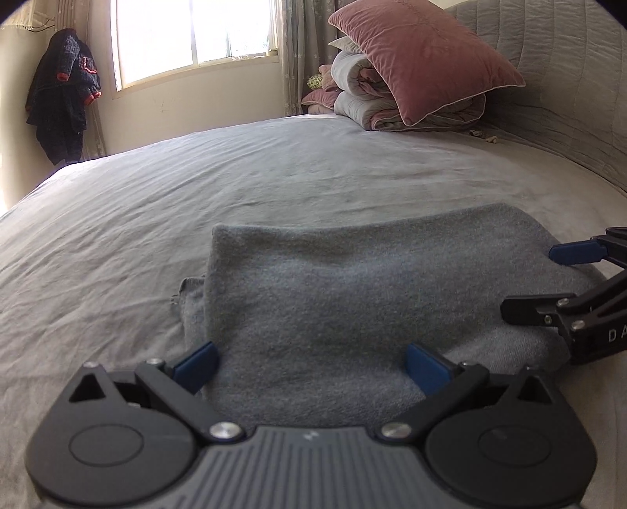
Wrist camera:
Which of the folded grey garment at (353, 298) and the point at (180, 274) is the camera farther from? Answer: the point at (180, 274)
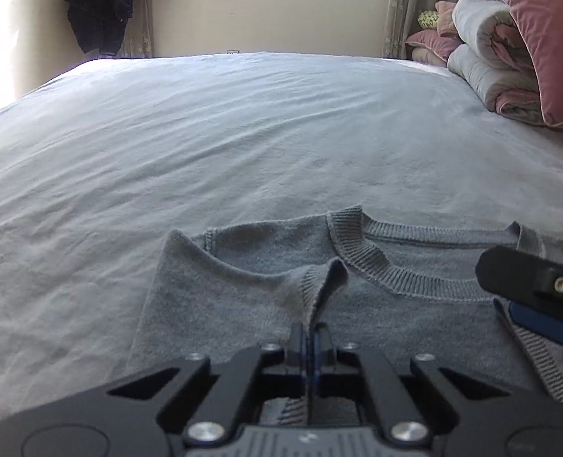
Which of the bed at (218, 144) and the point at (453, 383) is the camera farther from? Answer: the bed at (218, 144)
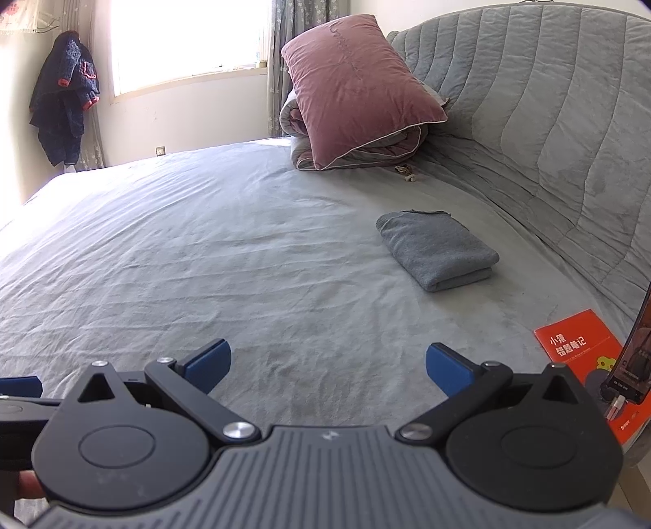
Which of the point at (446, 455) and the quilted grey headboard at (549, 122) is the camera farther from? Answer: the quilted grey headboard at (549, 122)
